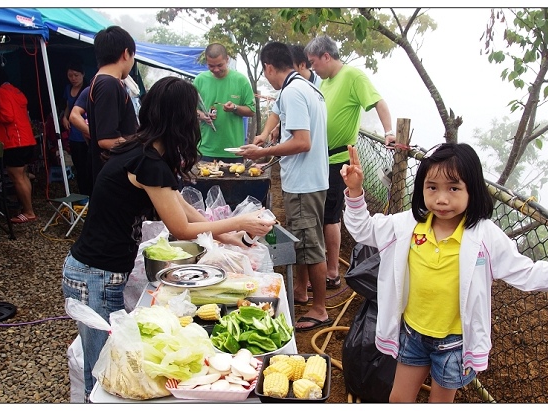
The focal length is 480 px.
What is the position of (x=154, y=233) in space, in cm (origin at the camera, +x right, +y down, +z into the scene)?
(-83, 19, 335)

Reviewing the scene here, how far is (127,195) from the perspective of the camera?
228 cm

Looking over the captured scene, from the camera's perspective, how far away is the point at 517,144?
368 cm

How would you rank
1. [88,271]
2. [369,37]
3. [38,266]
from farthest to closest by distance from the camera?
1. [369,37]
2. [38,266]
3. [88,271]

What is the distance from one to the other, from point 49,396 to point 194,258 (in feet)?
4.92

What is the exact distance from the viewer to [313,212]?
13.4 feet

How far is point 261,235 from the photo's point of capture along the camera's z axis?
2.64 metres

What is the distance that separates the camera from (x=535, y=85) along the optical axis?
354 centimetres

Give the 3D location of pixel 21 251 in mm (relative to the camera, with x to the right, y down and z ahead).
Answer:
(-3044, 554, 5787)

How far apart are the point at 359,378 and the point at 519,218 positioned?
53.6 inches

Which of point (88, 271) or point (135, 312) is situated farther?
point (88, 271)

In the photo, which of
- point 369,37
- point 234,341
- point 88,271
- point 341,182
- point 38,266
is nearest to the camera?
point 234,341

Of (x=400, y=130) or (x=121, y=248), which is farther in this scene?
(x=400, y=130)

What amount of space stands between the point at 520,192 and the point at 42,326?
149 inches

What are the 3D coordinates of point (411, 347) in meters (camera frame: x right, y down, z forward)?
(0.65, 0.68, 2.30)

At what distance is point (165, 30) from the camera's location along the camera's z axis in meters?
32.3

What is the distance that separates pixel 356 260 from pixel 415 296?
87cm

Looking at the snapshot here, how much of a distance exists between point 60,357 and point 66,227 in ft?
11.3

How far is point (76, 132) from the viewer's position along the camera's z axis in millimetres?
6972

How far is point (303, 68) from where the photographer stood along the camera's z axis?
465cm

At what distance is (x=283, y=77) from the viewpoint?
402 centimetres

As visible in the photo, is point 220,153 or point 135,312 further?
point 220,153

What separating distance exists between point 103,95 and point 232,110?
2523mm
